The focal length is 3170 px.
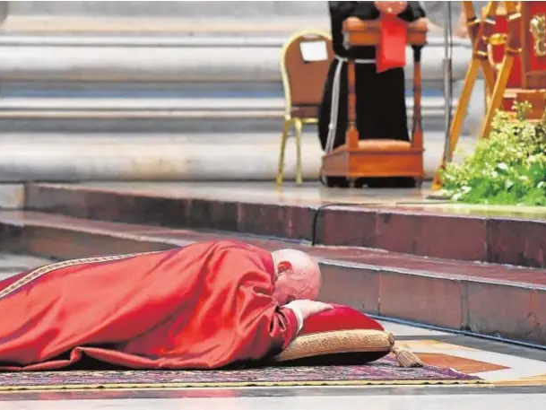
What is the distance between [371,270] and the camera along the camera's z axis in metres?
11.8

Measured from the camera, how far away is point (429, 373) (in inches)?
342

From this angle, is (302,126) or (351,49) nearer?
(351,49)

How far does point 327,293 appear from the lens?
1238 centimetres

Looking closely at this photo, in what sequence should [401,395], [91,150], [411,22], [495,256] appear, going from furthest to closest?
[91,150] > [411,22] > [495,256] > [401,395]

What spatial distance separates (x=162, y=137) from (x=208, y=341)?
14484mm

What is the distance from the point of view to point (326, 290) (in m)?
12.4

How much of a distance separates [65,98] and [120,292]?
14521 millimetres

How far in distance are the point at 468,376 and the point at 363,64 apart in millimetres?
10988

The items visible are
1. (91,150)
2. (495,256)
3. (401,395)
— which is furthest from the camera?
(91,150)

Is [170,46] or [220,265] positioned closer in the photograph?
[220,265]

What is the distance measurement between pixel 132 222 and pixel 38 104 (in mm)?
5010

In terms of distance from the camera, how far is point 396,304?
11658 mm

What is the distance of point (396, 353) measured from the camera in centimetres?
912

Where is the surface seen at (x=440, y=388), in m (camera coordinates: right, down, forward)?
(0.43, 0.47, 8.20)

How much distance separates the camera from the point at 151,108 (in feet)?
76.9

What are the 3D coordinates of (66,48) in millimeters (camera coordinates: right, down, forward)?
(-1519, -1149, 23355)

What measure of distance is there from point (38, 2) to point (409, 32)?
5718 mm

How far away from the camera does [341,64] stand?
1970 cm

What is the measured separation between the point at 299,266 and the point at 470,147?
1328cm

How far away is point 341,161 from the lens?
19.1m

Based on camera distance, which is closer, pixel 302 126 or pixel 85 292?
pixel 85 292

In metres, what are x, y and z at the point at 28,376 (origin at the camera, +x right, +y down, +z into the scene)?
(-0.67, 0.47, 8.62)
